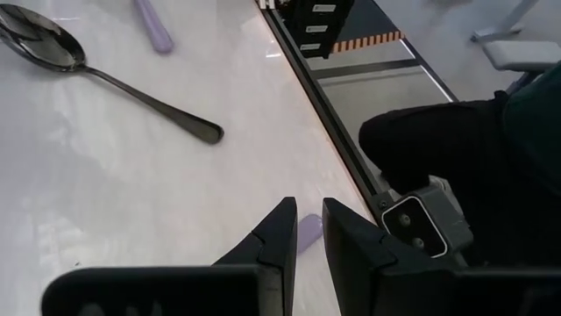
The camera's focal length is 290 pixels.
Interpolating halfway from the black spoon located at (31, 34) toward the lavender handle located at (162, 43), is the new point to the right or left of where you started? right
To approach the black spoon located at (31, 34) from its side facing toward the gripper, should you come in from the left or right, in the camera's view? right
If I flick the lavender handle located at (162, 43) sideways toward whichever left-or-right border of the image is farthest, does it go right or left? right
